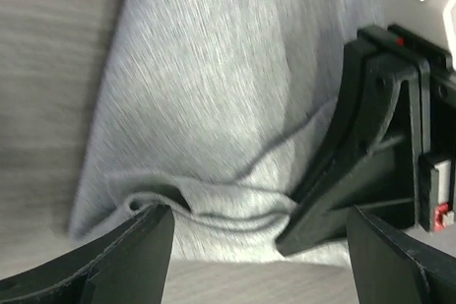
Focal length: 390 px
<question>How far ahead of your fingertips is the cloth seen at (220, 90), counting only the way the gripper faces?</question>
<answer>Still 2.8in.</answer>
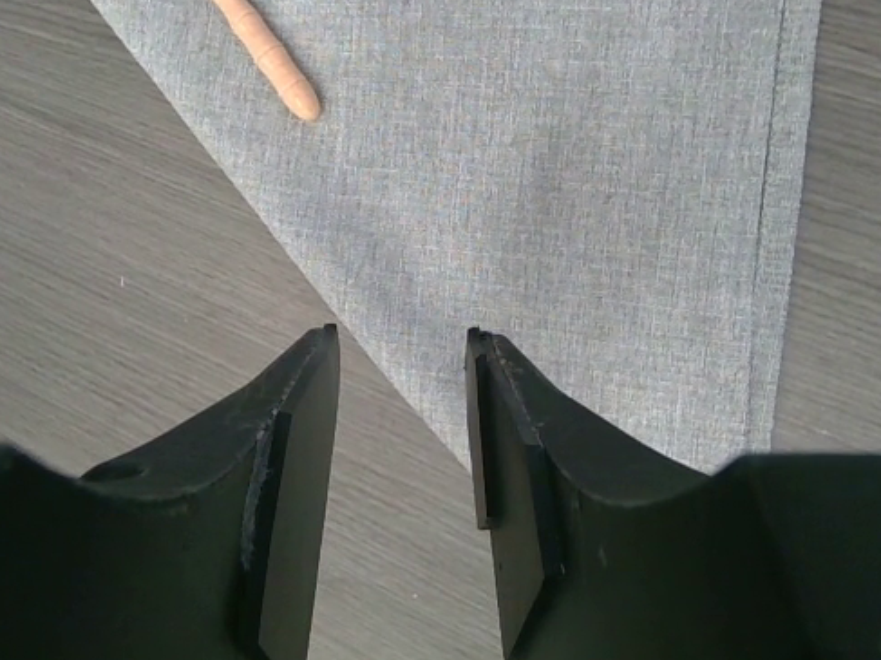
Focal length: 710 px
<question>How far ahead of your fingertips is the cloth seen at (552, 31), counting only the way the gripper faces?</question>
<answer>Still 4.9in.</answer>
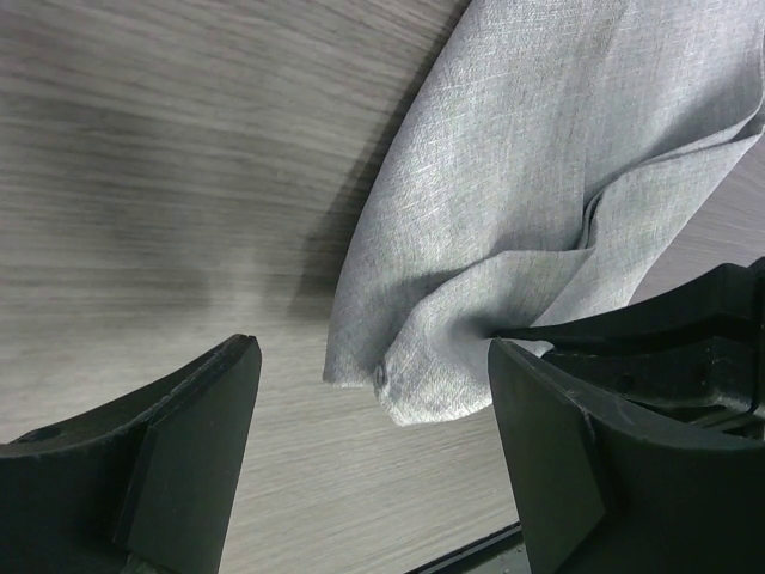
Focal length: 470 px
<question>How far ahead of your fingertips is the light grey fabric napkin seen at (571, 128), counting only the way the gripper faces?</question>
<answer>Still 4.4in.</answer>
